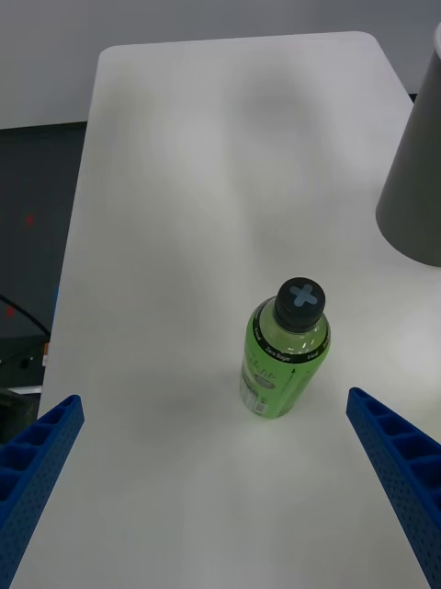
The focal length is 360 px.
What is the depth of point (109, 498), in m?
0.346
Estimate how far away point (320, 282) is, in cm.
47.4
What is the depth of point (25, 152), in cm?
173.9
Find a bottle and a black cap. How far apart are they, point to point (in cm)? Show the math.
Bottle: pixel (285, 342), depth: about 24.4 cm
Black cap: pixel (298, 306), depth: about 22.1 cm
Difference across the image: about 2.6 cm
Depth difference = 24.4 - 22.1 = 2.3 cm
Total distance = sqrt(difference across the image^2 + depth difference^2) = sqrt(2.6^2 + 2.3^2) = 3.5 cm
